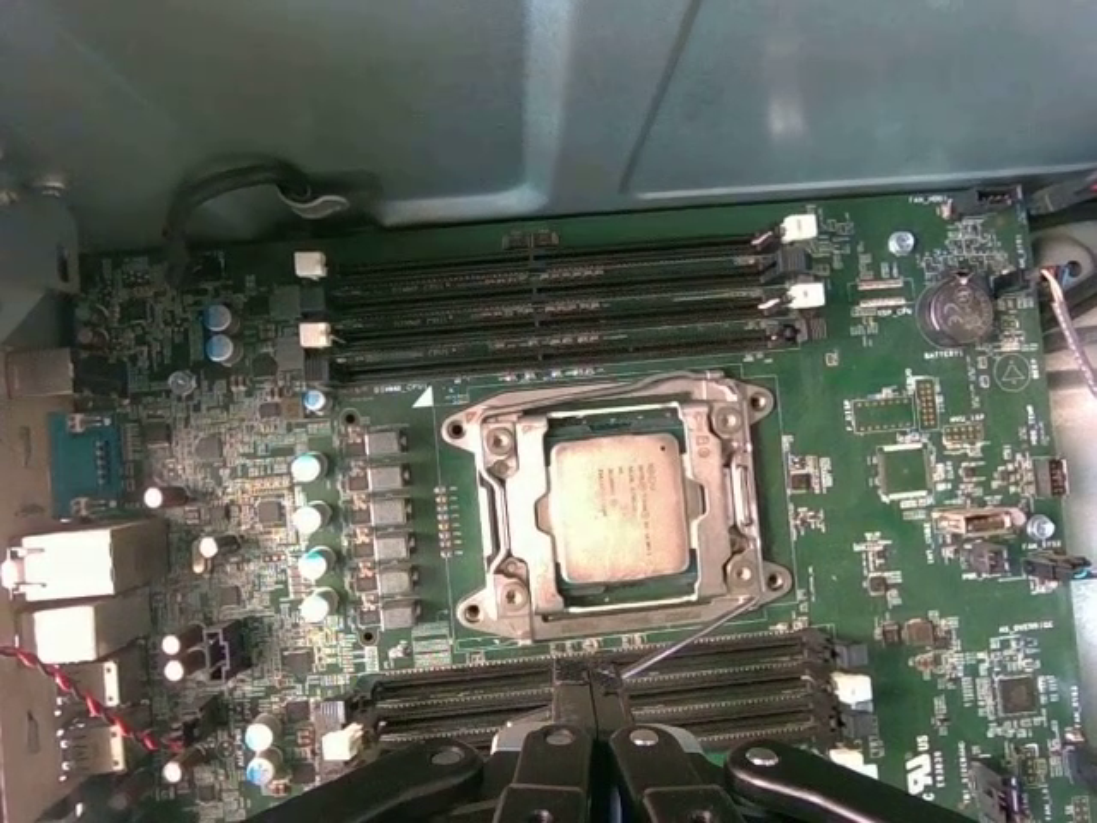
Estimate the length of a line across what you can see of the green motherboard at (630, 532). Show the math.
Actual size ≈ 27.8 cm
Edge pixels: (171, 563), (1058, 504)
Size in the image = sqrt((1058 - 171)^2 + (563 - 504)^2) = 889 px
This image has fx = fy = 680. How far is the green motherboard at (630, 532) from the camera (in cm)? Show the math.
Depth = focal length * actual size / size in the image = 680 * 27.8 / 889 = 21.3 cm
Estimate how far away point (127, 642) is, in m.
0.189
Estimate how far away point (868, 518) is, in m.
0.212
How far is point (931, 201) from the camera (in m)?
0.218
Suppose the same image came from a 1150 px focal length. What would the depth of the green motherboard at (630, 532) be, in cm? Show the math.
Depth = focal length * actual size / size in the image = 1150 * 27.8 / 889 = 36.0 cm
